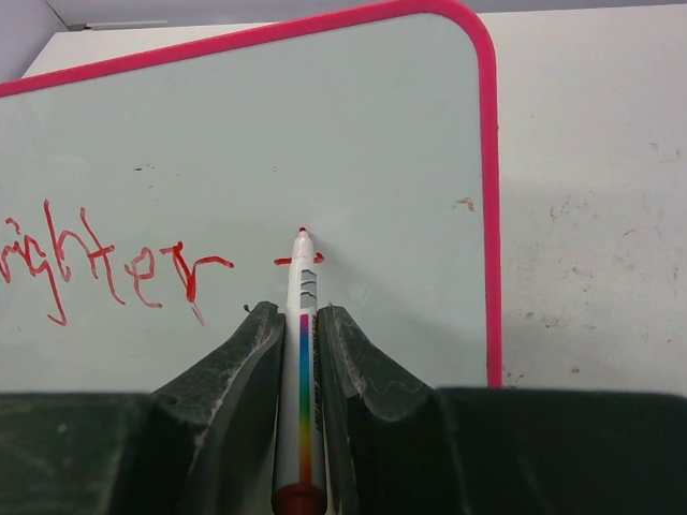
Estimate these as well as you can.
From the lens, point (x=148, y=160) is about 0.201 meters away.
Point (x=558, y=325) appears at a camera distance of 0.326 meters.
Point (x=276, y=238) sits 0.200 meters from the camera.
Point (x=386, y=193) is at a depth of 0.182 meters.
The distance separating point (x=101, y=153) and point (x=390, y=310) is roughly 0.148 meters.
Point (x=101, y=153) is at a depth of 0.205 meters.
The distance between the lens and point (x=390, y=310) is 0.199 meters.
